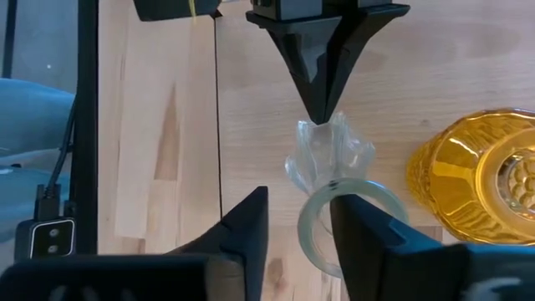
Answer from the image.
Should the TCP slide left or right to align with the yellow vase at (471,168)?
Right
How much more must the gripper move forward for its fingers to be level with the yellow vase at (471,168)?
17 millimeters
